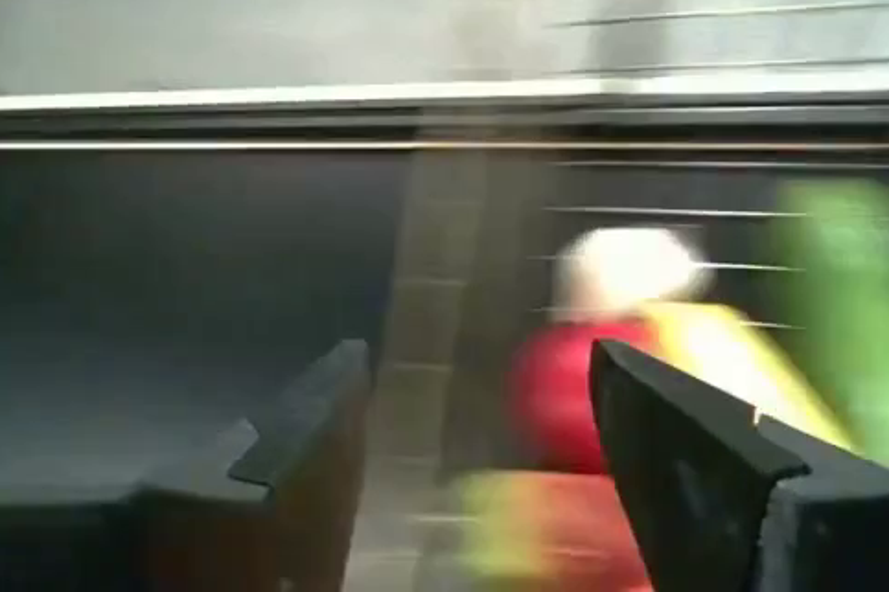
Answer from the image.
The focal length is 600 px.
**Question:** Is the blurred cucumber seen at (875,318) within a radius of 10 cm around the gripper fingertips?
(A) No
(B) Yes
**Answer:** (A) No

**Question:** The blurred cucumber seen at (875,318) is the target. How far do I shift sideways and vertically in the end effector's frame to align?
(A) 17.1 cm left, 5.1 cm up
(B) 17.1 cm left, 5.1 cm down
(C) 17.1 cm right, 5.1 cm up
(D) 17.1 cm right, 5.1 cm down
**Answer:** (D) 17.1 cm right, 5.1 cm down

